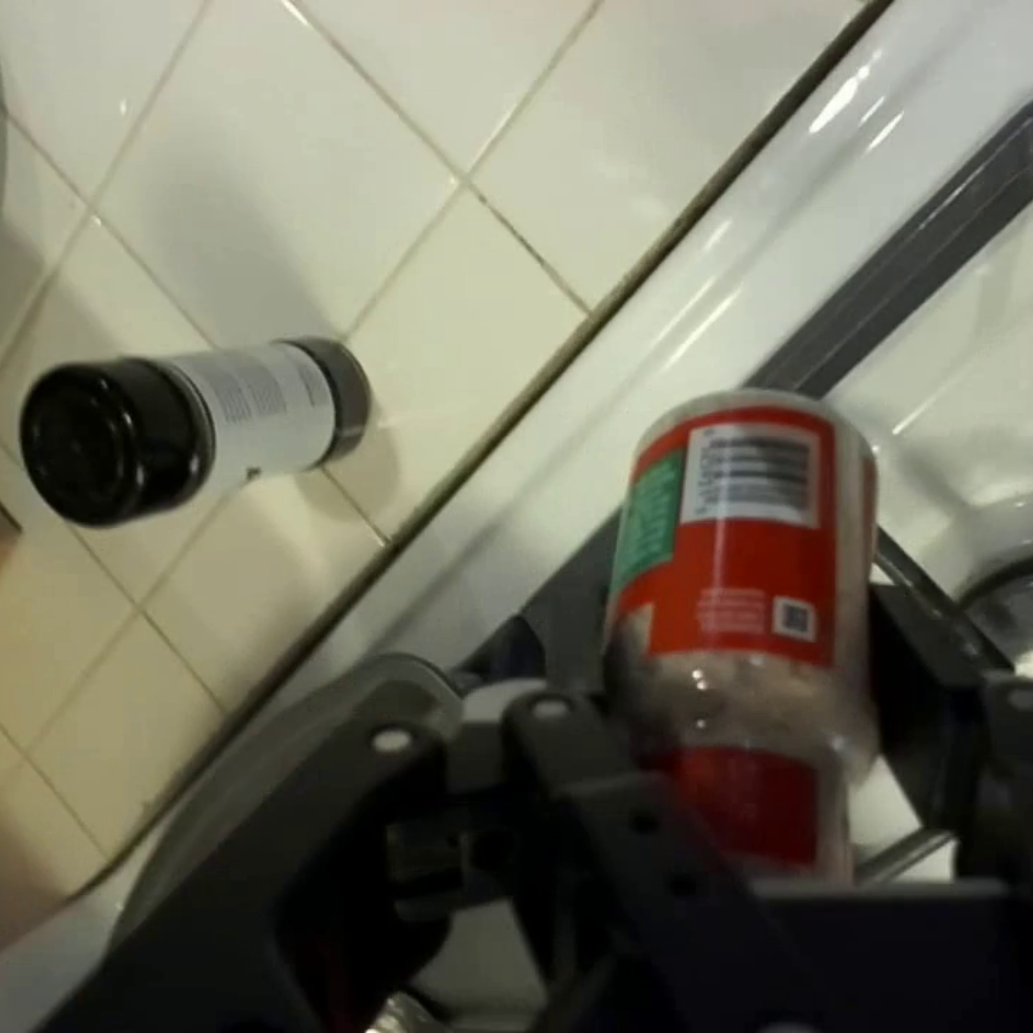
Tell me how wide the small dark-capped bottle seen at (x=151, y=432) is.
The small dark-capped bottle seen at (x=151, y=432) is approximately 3.9 cm in width.

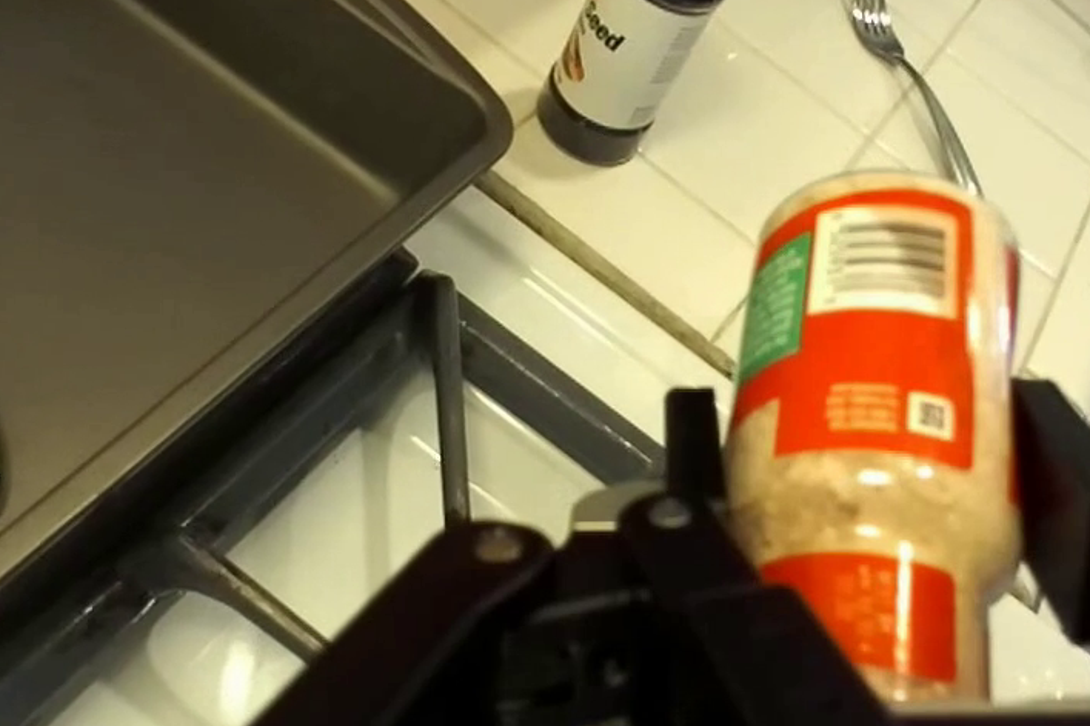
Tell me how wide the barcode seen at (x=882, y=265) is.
The barcode seen at (x=882, y=265) is approximately 2.0 cm in width.

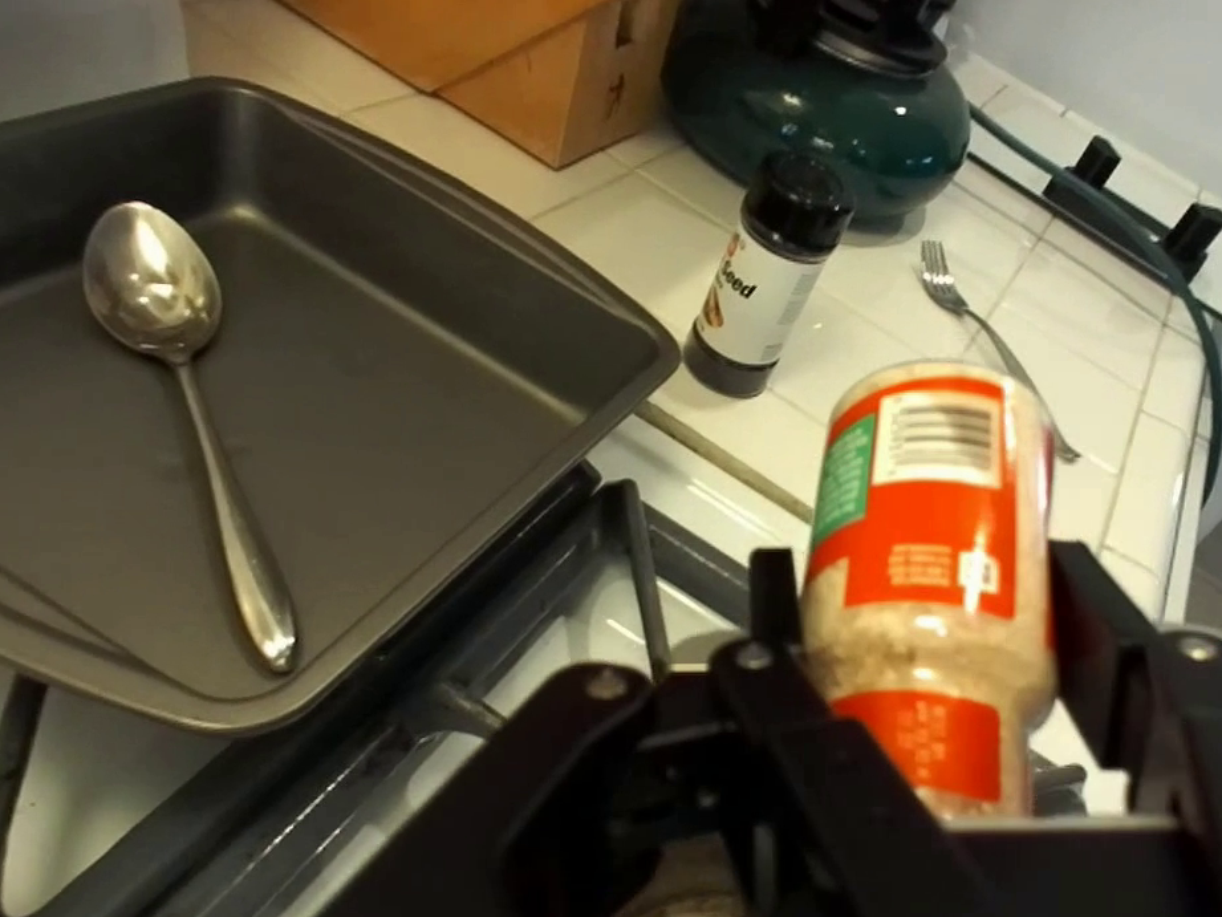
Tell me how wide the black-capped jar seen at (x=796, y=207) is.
The black-capped jar seen at (x=796, y=207) is approximately 4.1 cm in width.

